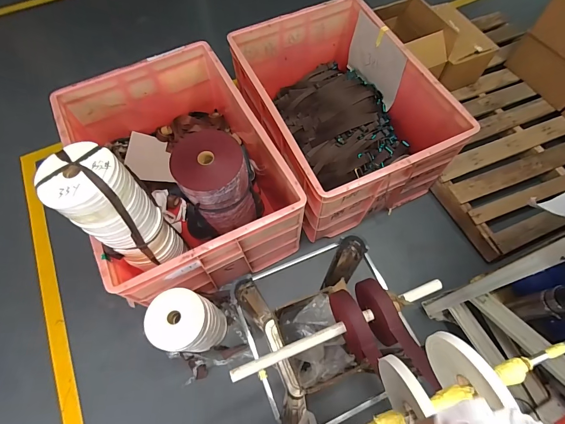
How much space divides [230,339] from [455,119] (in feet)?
3.79

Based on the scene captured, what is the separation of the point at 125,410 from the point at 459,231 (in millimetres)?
1462

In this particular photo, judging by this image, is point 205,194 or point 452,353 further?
point 205,194

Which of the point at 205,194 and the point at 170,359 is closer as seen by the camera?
the point at 205,194

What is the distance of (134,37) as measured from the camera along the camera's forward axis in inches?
95.42

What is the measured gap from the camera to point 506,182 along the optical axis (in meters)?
1.37

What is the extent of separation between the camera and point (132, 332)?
1213 mm

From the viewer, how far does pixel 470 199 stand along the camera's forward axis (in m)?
1.33

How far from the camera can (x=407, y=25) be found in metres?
1.51

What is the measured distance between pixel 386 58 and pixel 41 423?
1.92 meters

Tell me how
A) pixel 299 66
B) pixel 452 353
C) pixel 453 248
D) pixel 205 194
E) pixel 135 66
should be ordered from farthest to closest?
1. pixel 299 66
2. pixel 453 248
3. pixel 135 66
4. pixel 205 194
5. pixel 452 353

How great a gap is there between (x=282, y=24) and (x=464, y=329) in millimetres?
1363

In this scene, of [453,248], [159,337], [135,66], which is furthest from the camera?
[453,248]

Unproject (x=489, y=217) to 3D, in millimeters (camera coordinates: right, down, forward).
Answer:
(841, 23, 1291)

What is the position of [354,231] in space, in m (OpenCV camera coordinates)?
(0.327, 0.090, 1.435)

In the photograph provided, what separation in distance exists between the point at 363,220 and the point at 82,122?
1.25 metres

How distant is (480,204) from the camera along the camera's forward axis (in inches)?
52.75

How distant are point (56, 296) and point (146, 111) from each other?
0.86 metres

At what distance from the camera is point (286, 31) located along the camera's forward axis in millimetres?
1394

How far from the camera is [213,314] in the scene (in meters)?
1.02

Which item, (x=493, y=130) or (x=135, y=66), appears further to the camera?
(x=493, y=130)

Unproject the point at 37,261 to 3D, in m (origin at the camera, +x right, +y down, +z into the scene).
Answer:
(-1.038, 0.210, 1.344)

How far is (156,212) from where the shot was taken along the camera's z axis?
909 millimetres
